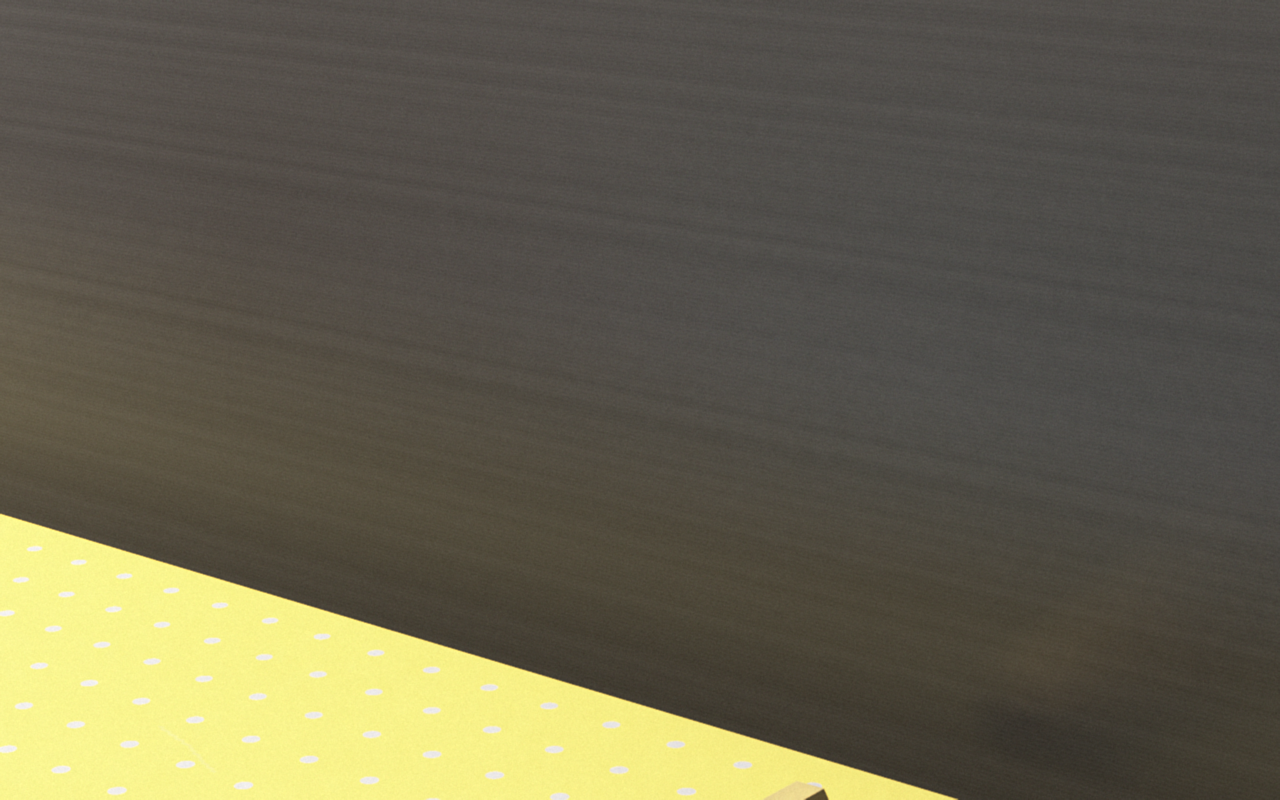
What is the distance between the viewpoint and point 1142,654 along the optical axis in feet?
1.276

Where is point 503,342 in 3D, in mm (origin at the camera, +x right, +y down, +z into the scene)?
(-22, -9, 458)

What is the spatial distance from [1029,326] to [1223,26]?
52 millimetres

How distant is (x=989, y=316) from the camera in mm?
394

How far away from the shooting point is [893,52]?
0.396m

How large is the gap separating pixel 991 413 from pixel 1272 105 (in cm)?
6.3

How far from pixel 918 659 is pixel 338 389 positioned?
124 millimetres

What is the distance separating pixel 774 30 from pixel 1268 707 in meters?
0.118

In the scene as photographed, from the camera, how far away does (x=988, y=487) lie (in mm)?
400

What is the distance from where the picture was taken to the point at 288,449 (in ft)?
1.638

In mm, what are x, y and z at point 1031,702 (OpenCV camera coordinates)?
(55, 43, 403)

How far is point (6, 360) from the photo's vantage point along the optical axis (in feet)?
1.802

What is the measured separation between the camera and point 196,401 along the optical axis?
513mm

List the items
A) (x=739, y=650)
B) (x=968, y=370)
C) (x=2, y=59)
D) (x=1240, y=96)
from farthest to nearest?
(x=2, y=59) > (x=739, y=650) > (x=968, y=370) > (x=1240, y=96)

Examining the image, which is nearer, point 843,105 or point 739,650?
point 843,105

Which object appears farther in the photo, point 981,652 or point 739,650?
point 739,650

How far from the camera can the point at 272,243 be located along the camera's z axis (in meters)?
0.491

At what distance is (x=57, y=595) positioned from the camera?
0.512 metres

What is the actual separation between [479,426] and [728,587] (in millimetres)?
55

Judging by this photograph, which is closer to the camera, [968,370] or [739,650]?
[968,370]

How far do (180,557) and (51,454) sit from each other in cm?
3.9

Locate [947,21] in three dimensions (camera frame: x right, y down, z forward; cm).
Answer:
(4.2, -5.2, 38.9)

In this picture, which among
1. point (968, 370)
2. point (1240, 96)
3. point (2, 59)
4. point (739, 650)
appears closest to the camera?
point (1240, 96)
